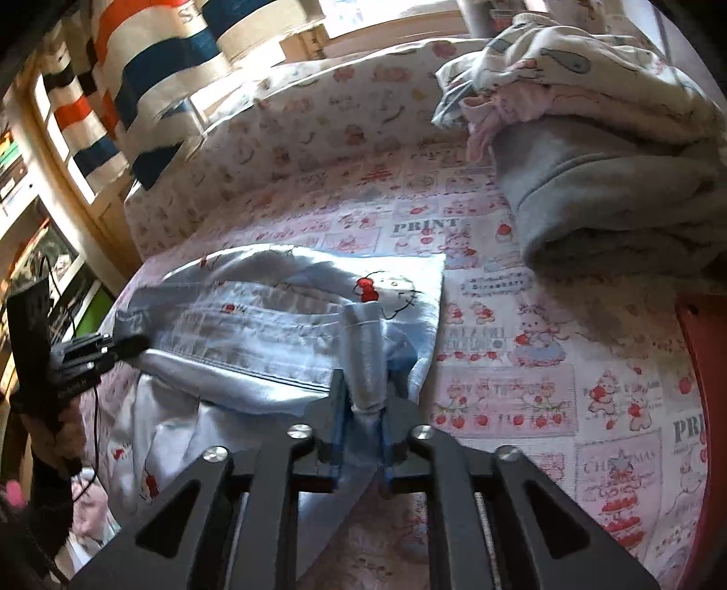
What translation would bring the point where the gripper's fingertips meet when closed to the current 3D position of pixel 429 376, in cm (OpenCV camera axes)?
(3.2, -0.1, 0.6)

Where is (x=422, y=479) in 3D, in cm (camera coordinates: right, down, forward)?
(1.6, 4.7, 6.4)

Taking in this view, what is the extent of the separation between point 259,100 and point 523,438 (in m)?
0.476

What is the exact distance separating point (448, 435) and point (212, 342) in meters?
0.151

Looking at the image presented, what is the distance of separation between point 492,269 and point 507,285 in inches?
0.67

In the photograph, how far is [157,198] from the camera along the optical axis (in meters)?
0.480

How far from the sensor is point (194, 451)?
0.376 ft

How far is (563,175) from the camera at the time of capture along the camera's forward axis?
0.378 feet

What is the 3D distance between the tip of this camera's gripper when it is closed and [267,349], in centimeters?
6.0

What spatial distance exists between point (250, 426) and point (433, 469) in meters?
0.101

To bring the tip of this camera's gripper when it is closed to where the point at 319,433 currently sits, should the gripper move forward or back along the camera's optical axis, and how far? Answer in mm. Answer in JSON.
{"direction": "back", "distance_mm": 52}

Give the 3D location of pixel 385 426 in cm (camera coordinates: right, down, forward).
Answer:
(0.7, 3.8, 8.3)

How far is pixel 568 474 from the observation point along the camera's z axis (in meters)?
0.079

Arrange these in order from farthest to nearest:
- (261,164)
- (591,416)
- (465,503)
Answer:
(261,164), (591,416), (465,503)

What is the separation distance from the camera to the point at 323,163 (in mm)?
386

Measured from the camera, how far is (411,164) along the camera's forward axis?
303 millimetres

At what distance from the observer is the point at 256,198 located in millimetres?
402

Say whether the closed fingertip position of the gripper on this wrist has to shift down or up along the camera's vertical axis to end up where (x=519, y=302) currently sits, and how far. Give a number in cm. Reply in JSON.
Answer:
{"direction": "up", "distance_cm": 3.8}

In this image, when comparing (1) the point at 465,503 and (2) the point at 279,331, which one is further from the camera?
(2) the point at 279,331

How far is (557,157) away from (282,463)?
0.197 metres

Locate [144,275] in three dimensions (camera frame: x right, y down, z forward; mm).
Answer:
(-436, -60, 430)

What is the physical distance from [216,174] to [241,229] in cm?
19.9

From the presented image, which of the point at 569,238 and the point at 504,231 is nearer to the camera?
the point at 569,238

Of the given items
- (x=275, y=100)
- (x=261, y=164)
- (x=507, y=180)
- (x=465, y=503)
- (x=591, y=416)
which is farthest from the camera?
(x=261, y=164)

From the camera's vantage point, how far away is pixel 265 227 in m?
0.316

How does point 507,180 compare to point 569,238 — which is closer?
point 569,238

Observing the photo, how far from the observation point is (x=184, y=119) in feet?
0.920
